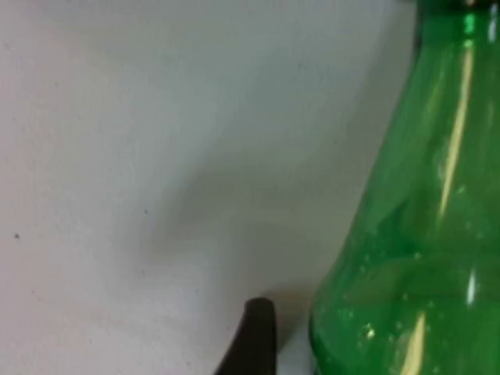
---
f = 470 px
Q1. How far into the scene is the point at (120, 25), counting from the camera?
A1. 10.6 cm

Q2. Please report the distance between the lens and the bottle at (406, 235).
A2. 10.3 cm

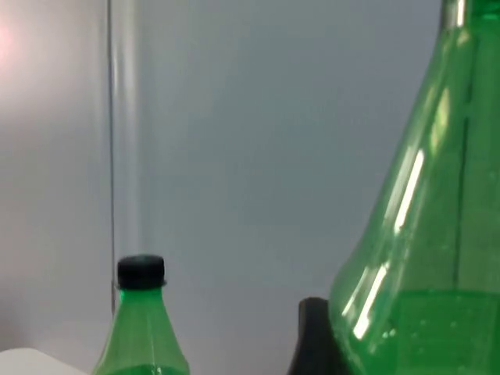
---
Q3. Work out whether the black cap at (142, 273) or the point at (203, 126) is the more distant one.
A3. the point at (203, 126)

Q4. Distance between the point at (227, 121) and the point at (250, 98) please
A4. 3.5 cm

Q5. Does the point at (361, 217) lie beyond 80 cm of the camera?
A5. no

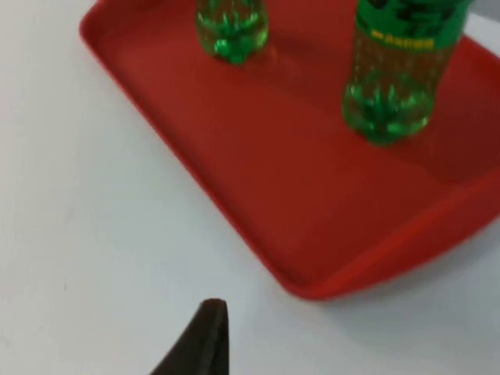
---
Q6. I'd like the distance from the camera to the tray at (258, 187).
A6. 34.8 cm

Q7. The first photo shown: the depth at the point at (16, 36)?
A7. 10.6 cm

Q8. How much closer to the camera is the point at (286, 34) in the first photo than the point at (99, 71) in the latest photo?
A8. 32.2 cm

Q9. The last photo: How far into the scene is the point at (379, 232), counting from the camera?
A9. 32.0 cm

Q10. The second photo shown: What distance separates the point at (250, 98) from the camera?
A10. 45.4 cm

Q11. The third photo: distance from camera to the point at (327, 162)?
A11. 35.4 cm

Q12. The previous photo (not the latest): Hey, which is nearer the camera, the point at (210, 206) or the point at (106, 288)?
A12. the point at (210, 206)

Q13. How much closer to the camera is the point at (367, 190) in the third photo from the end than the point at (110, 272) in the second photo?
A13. 48.5 cm

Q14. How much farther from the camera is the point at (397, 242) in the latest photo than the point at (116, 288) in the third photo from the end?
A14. 18.4 cm

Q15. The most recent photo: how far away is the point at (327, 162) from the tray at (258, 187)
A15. 5.5 cm

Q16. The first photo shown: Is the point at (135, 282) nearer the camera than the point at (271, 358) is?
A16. no

